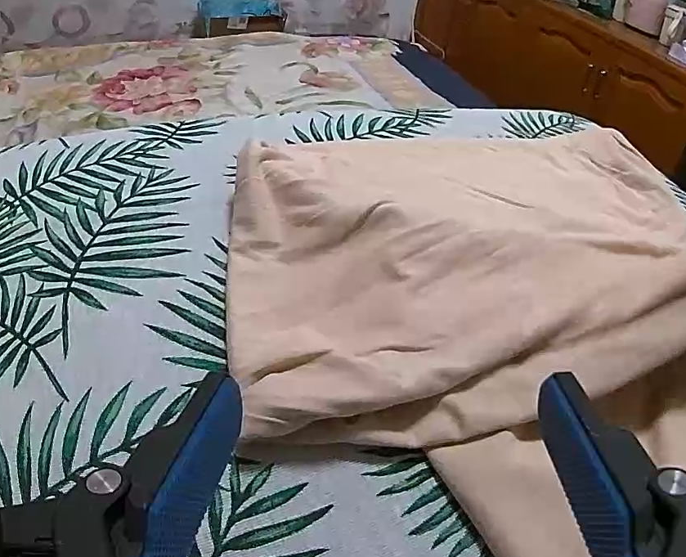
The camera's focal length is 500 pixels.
(1) how far away is point x=257, y=65 from point x=405, y=7
Use centimetres. Leave out the unit.
Solution: 132.2
(2) Depth to point x=233, y=78, please. Use centimetres. Leave out the unit.
Solution: 110.2
(3) I'd like to know the distance between point x=406, y=519 and point x=341, y=13. Use centimetres. Leave out the unit.
Solution: 223.4
(4) So is point x=406, y=519 further from the camera than 30 cm, would you say? Return a boolean.
Solution: false
